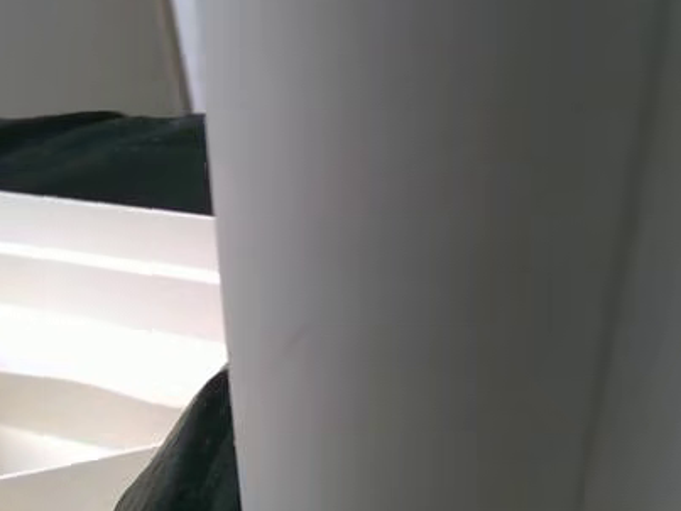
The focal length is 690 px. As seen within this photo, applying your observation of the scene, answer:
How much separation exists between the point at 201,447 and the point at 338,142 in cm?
3.6

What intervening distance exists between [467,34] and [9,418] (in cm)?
25.1

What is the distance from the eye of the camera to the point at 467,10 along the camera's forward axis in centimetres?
4.1

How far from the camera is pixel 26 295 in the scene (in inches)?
12.15

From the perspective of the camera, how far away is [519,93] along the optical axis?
4.2 cm

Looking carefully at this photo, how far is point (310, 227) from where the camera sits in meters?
0.05

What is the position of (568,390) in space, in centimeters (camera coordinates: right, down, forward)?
(1.7, 1.0, 4.8)

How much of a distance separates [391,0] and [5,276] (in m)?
0.31

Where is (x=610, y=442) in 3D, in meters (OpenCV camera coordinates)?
(0.021, 0.014, 0.050)

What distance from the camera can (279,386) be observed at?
5.5 cm

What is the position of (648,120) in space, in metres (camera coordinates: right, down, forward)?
(0.019, -0.008, 0.042)

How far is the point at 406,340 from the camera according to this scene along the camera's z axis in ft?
0.16

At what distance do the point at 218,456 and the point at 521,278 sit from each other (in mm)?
37

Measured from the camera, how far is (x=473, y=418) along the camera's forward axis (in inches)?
1.94

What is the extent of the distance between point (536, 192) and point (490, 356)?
12 millimetres

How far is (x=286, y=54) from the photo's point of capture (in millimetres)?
48

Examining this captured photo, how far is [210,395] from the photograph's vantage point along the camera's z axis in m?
0.08
